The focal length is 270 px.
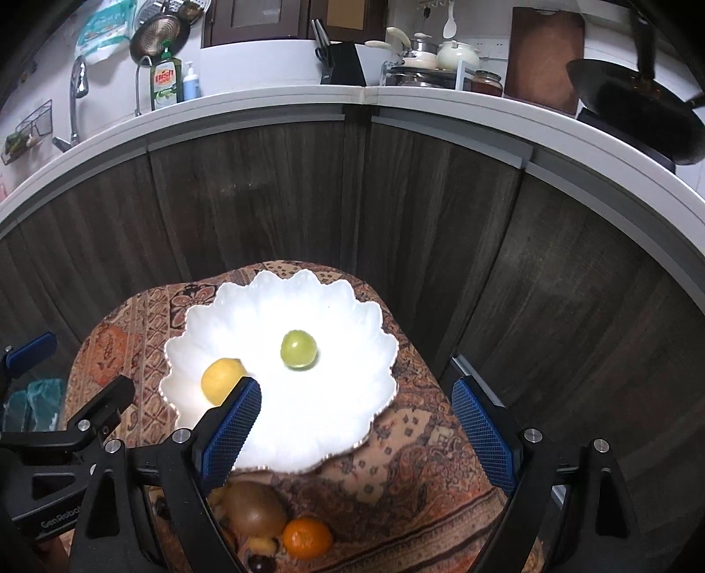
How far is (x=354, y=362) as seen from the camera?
34.0 cm

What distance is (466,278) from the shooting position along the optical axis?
0.373 meters

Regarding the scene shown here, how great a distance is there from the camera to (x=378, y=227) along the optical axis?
56.8cm

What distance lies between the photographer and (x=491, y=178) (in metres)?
0.277

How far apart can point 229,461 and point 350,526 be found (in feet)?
0.716

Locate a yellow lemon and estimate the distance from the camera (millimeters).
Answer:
(220, 379), 268 millimeters

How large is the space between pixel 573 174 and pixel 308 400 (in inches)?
15.27

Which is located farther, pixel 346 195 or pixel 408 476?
pixel 346 195

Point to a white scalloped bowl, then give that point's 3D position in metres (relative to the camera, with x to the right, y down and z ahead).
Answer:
(353, 309), at (-0.005, 0.008, 0.367)

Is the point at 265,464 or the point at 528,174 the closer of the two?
the point at 265,464

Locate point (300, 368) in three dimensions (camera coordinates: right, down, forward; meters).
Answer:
(-0.073, 0.086, 0.343)

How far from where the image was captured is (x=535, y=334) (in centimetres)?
28.5

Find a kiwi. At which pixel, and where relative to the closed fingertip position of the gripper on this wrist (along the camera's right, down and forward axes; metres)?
[257,508], offset (-0.088, 0.143, 0.047)

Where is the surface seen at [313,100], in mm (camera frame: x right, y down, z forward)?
(-80, -379, 402)

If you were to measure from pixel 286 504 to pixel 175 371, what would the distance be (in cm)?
19.9

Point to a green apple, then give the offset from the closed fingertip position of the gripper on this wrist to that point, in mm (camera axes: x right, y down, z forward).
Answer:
(298, 349), offset (-70, 19, 188)

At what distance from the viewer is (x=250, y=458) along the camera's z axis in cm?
22.7

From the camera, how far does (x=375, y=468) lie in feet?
0.837

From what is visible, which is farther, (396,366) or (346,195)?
(346,195)

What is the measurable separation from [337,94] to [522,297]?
47.7 centimetres

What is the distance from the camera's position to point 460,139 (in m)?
0.294
